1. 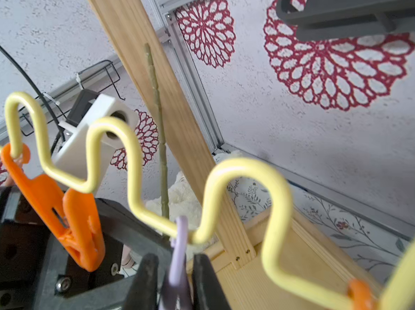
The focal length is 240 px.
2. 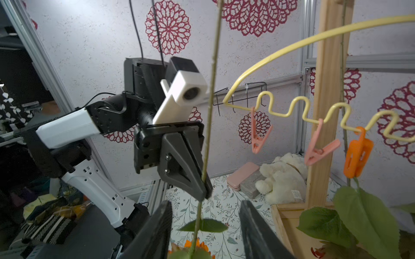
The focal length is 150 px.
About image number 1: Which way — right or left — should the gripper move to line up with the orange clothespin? left
